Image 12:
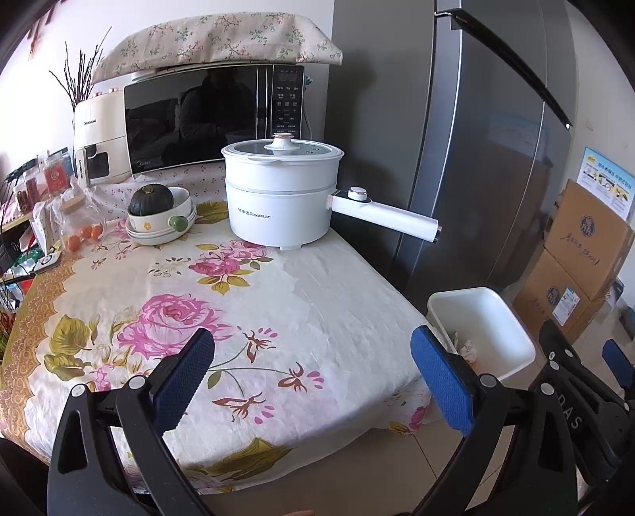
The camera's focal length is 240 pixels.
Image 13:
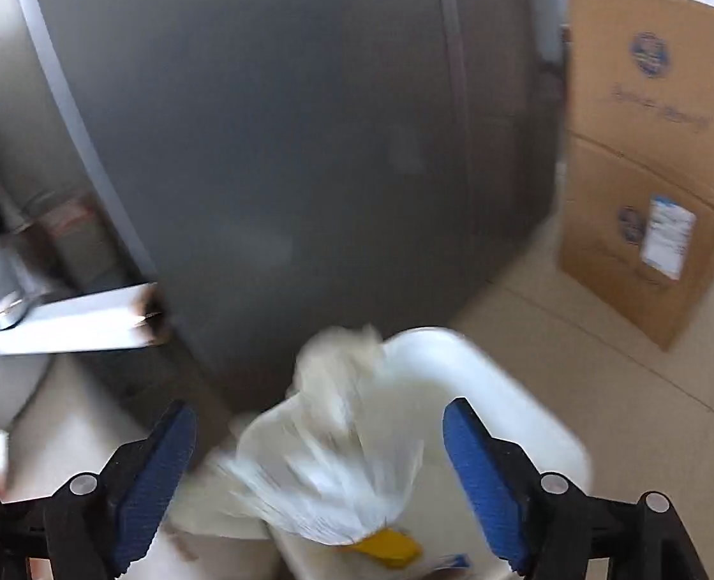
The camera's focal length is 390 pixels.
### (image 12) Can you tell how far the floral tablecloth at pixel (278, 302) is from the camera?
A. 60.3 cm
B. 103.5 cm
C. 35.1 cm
C

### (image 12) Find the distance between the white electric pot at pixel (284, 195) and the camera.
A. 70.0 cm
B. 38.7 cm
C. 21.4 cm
B

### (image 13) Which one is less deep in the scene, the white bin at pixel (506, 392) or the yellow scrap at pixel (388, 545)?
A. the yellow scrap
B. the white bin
B

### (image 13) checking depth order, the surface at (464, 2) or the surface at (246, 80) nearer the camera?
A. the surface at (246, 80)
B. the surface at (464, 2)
A

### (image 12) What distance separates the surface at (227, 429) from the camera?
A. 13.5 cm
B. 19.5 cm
B

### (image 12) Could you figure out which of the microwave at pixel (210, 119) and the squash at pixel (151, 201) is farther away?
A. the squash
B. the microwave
B

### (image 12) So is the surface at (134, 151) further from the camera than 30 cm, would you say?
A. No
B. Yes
B

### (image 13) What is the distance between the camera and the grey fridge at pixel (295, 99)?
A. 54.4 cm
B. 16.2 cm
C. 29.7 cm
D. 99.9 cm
C

